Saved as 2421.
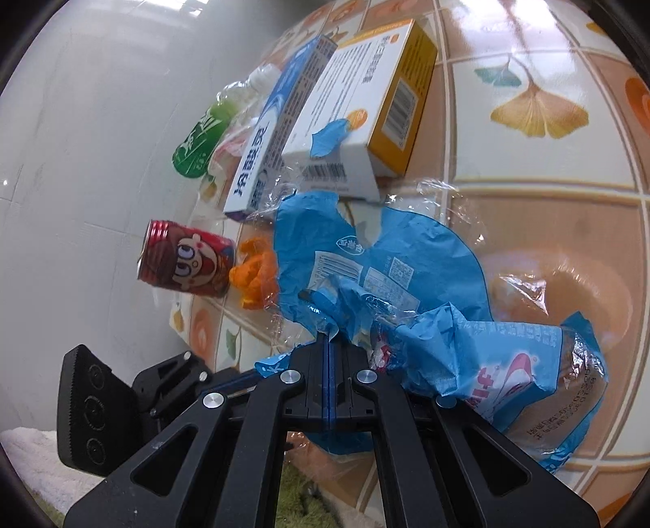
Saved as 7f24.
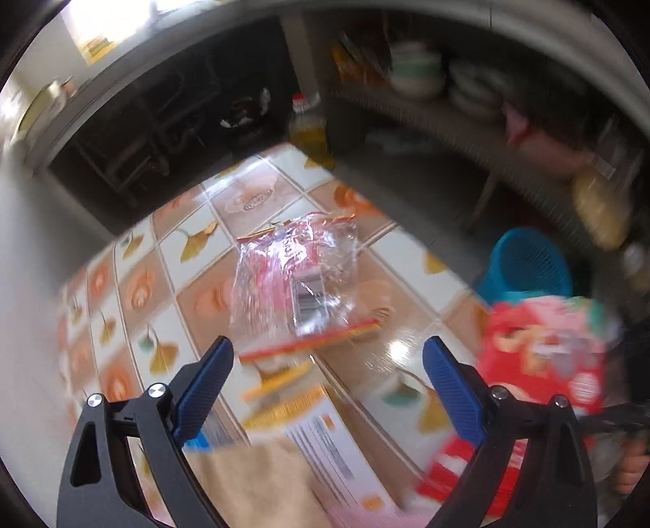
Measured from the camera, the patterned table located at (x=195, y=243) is 267 mm away.
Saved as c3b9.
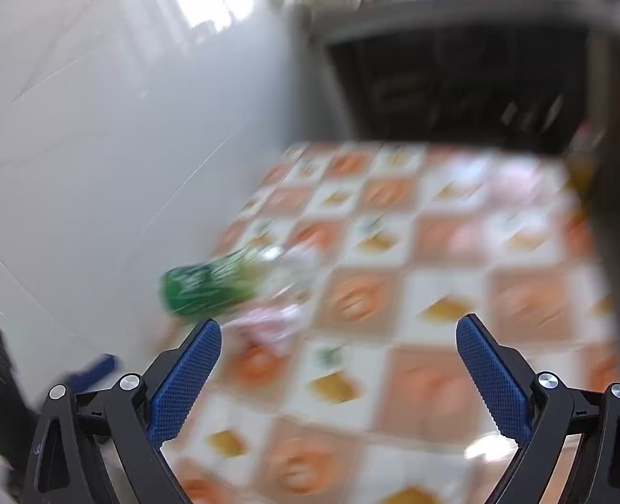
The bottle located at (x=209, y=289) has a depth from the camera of 354 mm.
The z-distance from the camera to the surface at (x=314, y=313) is 338 mm.
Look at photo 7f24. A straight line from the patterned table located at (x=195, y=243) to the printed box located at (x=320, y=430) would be 240 mm long.
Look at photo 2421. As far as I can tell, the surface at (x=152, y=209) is 369 mm from the camera.
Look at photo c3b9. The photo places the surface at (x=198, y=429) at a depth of 275 mm.
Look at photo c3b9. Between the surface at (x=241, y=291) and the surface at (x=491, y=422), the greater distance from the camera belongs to the surface at (x=241, y=291).
